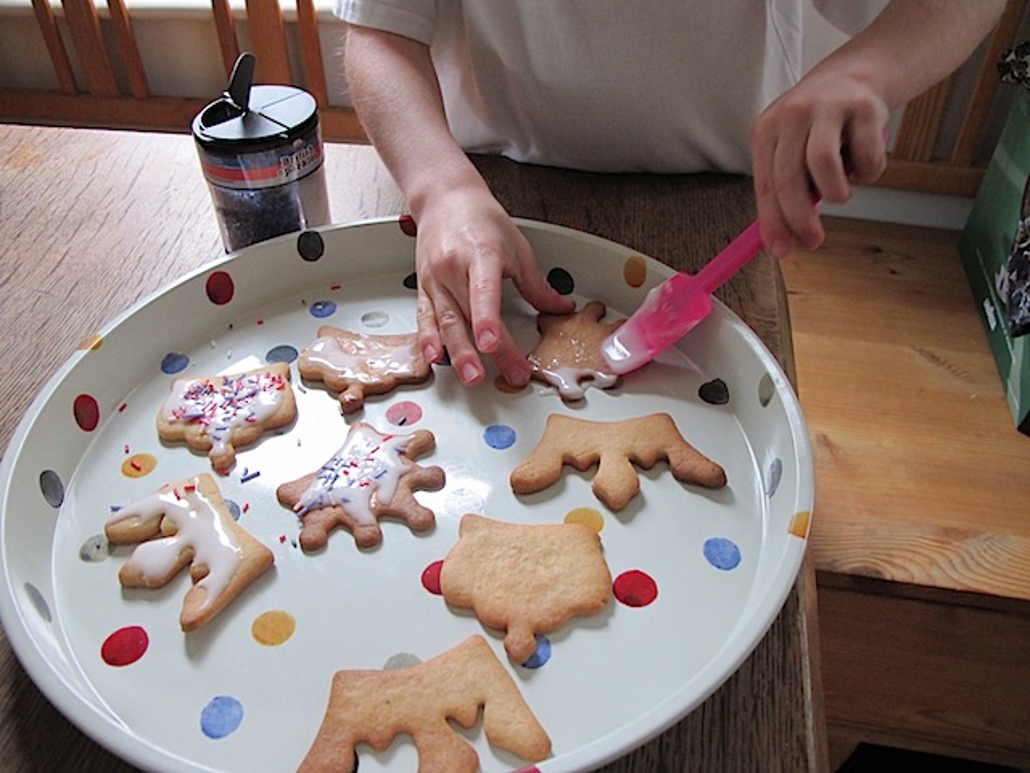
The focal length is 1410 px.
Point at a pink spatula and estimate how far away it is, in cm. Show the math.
Pixel: (681, 303)
Endpoints: (610, 364), (884, 129)
Apparent size = √((884 - 610)² + (364 - 129)²) = 361 px
True size ≈ 15.5 cm
Depth = focal length × true size / apparent size = 1410 × 15.5 / 361 = 60.5 cm
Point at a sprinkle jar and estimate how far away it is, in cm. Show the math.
Pixel: (263, 163)
Endpoints: (256, 86), (269, 237)
Apparent size = √((269 - 256)² + (237 - 86)²) = 152 px
True size ≈ 6.8 cm
Depth = focal length × true size / apparent size = 1410 × 6.8 / 152 = 63.1 cm
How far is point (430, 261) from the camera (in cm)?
62.8
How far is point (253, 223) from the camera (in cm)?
65.2
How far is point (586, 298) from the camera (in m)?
0.661
